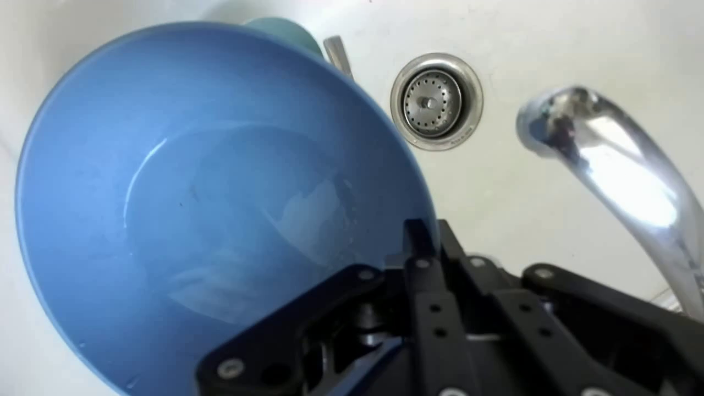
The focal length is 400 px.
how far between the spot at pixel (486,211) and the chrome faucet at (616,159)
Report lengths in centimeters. 35.4 cm
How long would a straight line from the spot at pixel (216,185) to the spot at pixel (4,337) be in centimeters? 21.6 cm
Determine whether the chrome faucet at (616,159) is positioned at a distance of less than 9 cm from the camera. No
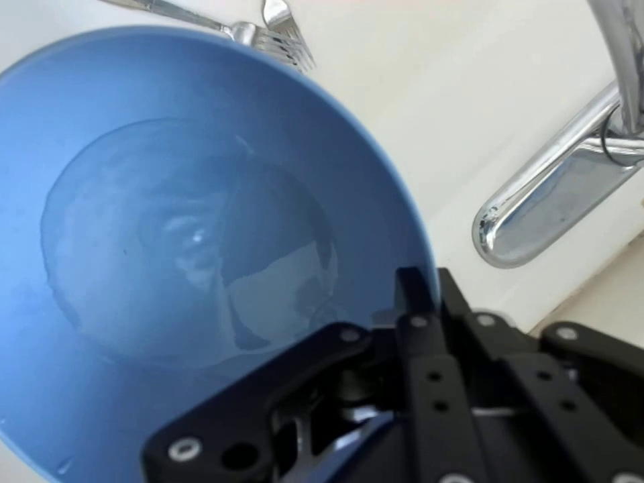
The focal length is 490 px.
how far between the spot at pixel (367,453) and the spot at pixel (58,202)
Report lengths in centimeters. 16.0 cm
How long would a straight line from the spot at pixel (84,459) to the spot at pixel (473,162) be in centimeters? 28.0 cm
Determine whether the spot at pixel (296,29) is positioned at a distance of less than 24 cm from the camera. No
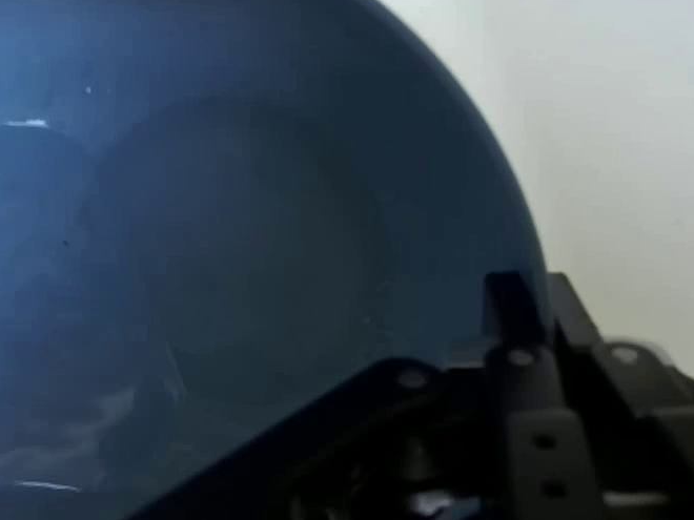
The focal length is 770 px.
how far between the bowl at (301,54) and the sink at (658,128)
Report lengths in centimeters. 33.4 cm
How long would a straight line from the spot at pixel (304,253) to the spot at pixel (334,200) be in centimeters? 1.7 cm
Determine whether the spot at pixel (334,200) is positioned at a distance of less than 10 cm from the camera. No
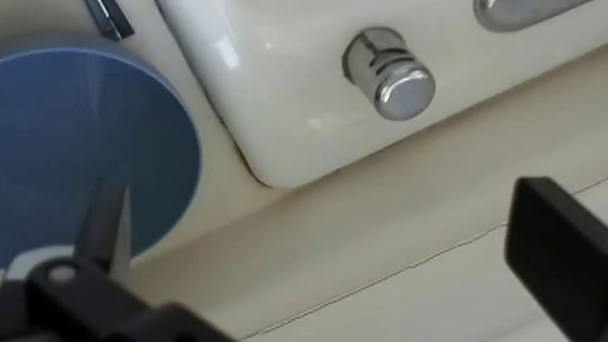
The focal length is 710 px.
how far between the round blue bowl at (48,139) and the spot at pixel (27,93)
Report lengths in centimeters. 4.2 cm
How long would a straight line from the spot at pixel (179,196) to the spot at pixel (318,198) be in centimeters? 13.8 cm
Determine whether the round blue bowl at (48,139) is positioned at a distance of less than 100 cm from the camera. Yes
